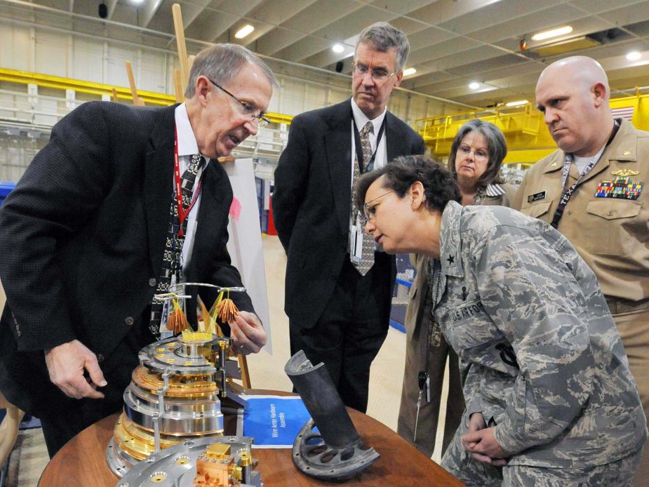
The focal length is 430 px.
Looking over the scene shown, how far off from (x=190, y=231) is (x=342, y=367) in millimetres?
940

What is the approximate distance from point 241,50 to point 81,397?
1004 mm

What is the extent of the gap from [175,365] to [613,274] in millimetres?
1435

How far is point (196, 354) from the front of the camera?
967mm

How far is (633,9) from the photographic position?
6950mm

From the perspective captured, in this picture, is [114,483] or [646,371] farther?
[646,371]

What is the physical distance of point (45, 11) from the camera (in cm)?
880

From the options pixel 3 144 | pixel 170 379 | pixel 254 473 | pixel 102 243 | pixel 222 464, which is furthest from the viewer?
pixel 3 144

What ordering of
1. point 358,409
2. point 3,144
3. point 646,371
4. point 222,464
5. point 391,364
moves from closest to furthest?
1. point 222,464
2. point 646,371
3. point 358,409
4. point 391,364
5. point 3,144

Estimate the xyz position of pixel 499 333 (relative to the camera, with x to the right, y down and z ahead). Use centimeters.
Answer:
(45, 23, 111)

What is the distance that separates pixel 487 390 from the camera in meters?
1.18

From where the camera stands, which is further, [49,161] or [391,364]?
[391,364]

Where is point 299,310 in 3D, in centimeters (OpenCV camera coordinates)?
(-10, 28, 179)

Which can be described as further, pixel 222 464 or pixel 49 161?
pixel 49 161

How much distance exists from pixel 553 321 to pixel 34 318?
117 centimetres

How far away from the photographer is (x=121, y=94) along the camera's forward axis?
31.0ft

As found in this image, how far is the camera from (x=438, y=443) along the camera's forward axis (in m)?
2.64

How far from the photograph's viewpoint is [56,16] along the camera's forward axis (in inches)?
353

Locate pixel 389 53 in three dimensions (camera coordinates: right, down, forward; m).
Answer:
(0.26, -0.76, 1.72)

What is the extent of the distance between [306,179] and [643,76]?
12439 mm

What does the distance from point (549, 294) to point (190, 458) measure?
2.70ft

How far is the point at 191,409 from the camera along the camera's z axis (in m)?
0.92

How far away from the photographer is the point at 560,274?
0.99 meters
